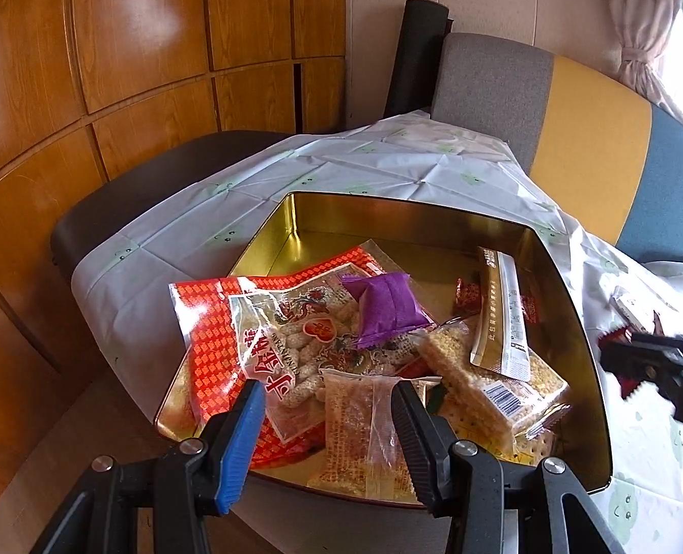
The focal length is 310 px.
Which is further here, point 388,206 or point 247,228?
point 247,228

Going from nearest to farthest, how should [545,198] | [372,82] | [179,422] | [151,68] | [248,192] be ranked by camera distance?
1. [179,422]
2. [248,192]
3. [545,198]
4. [151,68]
5. [372,82]

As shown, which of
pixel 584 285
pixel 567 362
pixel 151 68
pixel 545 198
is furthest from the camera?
pixel 151 68

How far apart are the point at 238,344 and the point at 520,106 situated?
1.04m

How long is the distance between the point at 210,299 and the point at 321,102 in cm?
126.5

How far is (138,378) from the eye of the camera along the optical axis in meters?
0.22

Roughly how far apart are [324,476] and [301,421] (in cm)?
4.7

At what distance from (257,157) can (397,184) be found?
10.93 inches

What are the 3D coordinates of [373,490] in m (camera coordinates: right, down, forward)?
(0.019, 0.116, 0.142)

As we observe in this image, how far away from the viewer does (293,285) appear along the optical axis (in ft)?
0.90

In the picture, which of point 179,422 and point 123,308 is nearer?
point 179,422

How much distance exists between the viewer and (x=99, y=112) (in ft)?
1.58

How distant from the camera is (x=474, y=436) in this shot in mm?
162

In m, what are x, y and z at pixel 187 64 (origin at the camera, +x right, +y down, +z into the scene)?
(-0.404, -0.591, 0.628)

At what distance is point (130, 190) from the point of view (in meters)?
0.49

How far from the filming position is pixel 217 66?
0.72m

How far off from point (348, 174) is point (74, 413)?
1003mm

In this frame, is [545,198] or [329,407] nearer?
[329,407]

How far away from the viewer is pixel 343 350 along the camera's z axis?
0.726 feet

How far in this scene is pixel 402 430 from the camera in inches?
3.53

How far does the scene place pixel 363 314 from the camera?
216 mm

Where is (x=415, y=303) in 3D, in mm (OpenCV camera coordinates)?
(53, 19, 220)

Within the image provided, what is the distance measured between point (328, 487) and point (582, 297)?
0.35 metres
